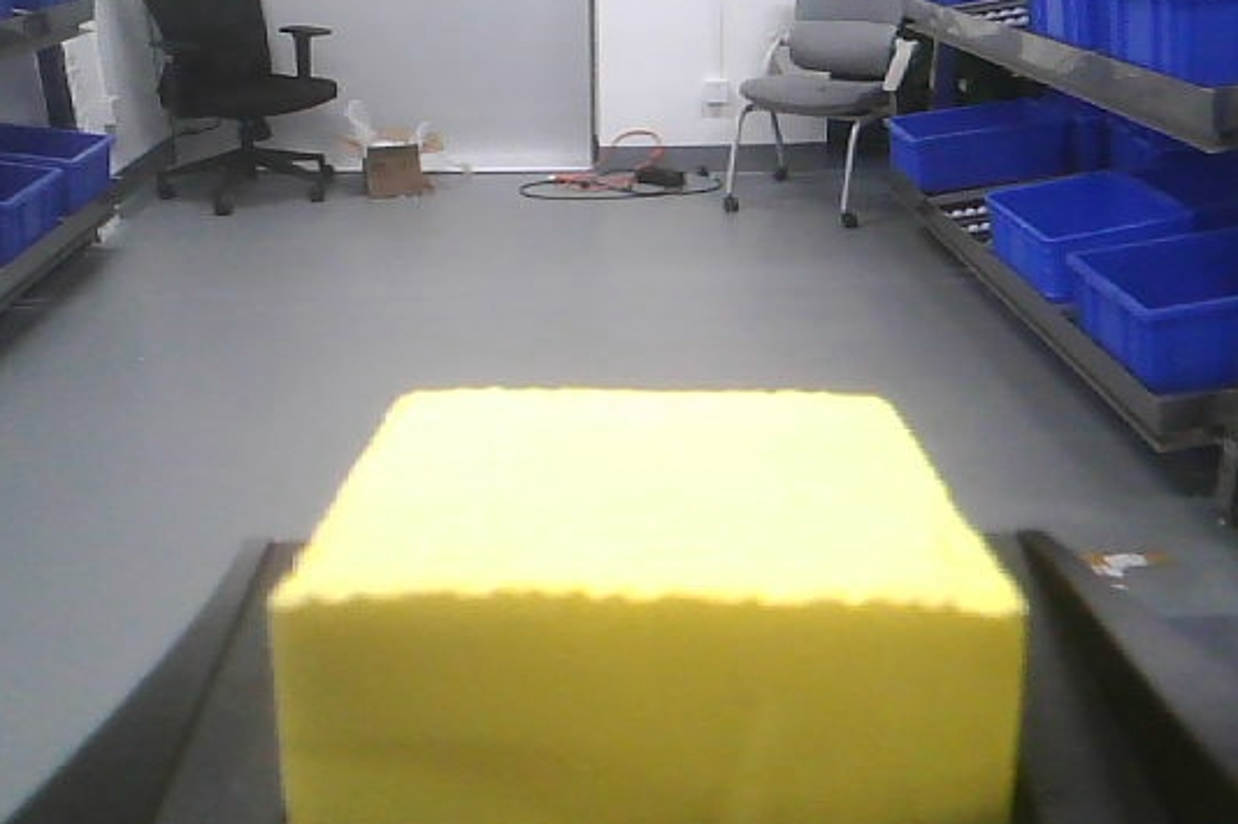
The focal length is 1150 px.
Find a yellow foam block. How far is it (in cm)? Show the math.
Position in the image: (649, 620)
Edge pixels: (272, 641), (1023, 641)
Size in the image = 1023 - 272 = 751 px
Real size: about 4.8 cm
Depth = focal length * real size / size in the image = 1150 * 4.8 / 751 = 7.4 cm
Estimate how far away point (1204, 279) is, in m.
2.312
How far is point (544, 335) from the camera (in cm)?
290.8
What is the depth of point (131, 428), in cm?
244.1
